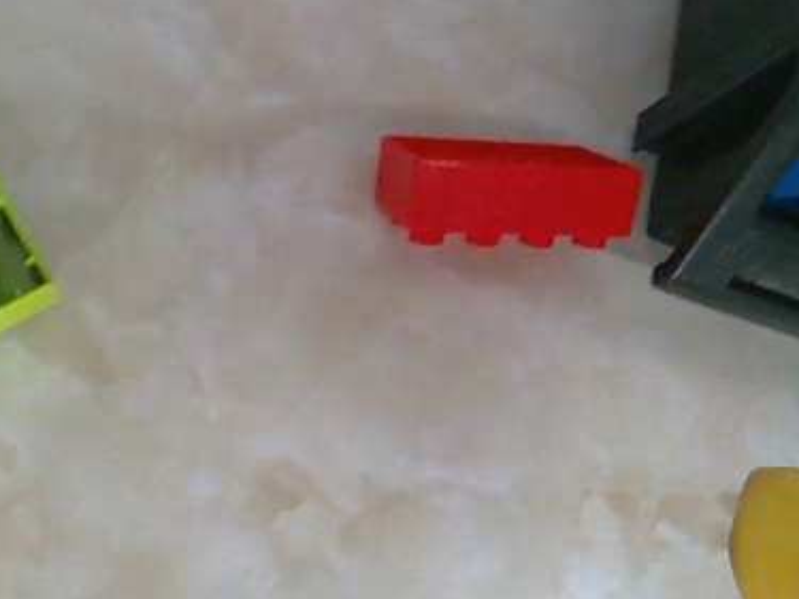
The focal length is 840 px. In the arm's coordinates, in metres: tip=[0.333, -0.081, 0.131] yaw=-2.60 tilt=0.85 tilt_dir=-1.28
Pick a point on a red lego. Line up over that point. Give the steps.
Red lego: pixel (486, 192)
Going straight down, the gripper lands at: (177, 512)
Error right in the picture ≈ 0.067 m
Error up in the picture ≈ 0.077 m
Picture right, in the arm's axes = (cos(yaw), sin(yaw)) = (cos(-2.60), sin(-2.60)) = (-0.857, -0.516)
Picture up, in the arm's axes = (-sin(yaw), cos(yaw)) = (0.516, -0.857)
Move = error right · picture right + error up · picture up = 0.067 · (-0.857, -0.516) + 0.077 · (0.516, -0.857) = (-0.018, -0.101) m
Target = tip + move = (0.333, -0.081) + (-0.018, -0.101) = (0.315, -0.182) m
Length of the move = √((-0.018)² + (-0.101)²) = 0.103 m
Lined up before moving (within 0.02 m)? 0.103 ≥ 0.02, so no
